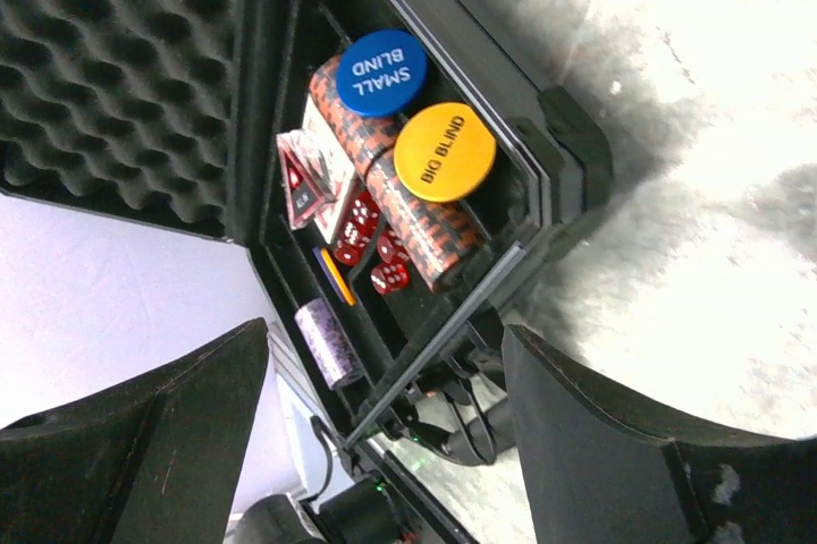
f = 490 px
Question: Where does the case at (121,101) sit, left or right, with respect to the gripper?
Answer: left

Question: Where does the yellow BIG BLIND button at (445,150) sit, left or right, with respect to the gripper?
Answer: right

Question: How far does the arm still need to advance before the fingertips are even with the blue SMALL BLIND button at (381,73) in m?
Answer: 0.154

Question: What is the projected distance from the fingertips to the yellow BIG BLIND button at (445,150) along the approach direction in m?
Answer: 0.107

